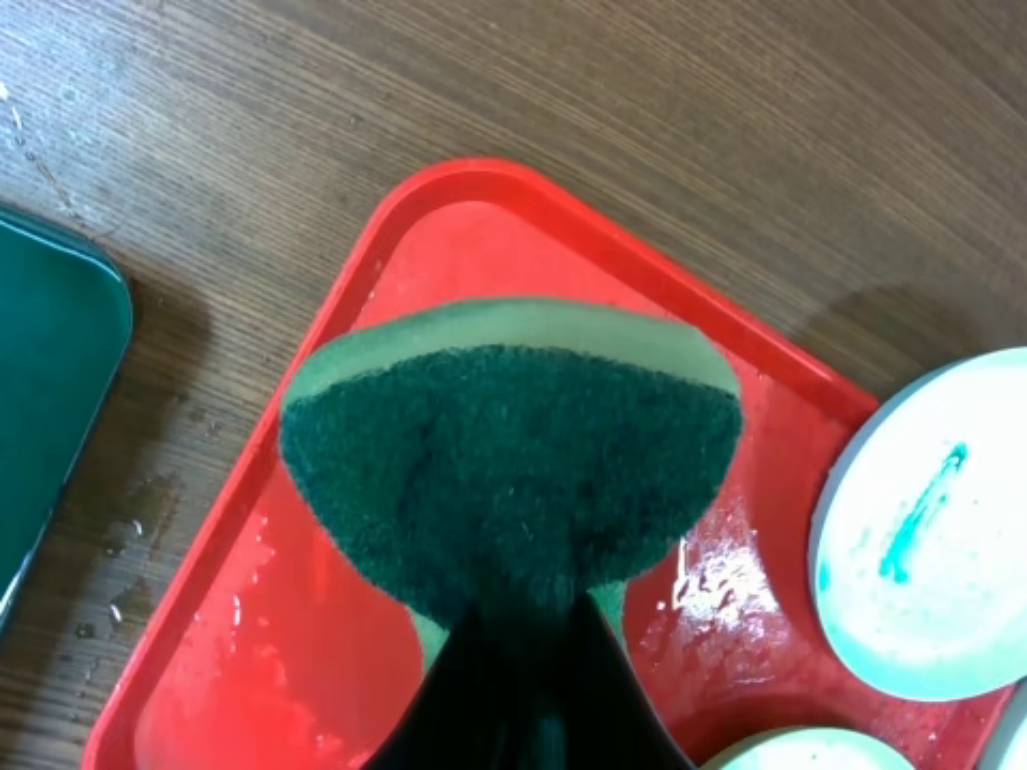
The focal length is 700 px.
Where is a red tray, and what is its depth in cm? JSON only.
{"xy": [270, 676], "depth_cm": 27.7}
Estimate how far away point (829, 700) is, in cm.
35.7
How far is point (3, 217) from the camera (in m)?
0.229
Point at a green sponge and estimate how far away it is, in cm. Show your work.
Pixel: (514, 426)
Opposite edges: (296, 481), (724, 472)
Span in pixels = sqrt((724 - 296)**2 + (481 - 472)**2) = 428 px
Physical span ~ 5.4 cm
Depth = focal length * physical span / span in pixels = 700 * 5.4 / 428 = 8.8 cm
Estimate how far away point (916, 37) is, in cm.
32.4
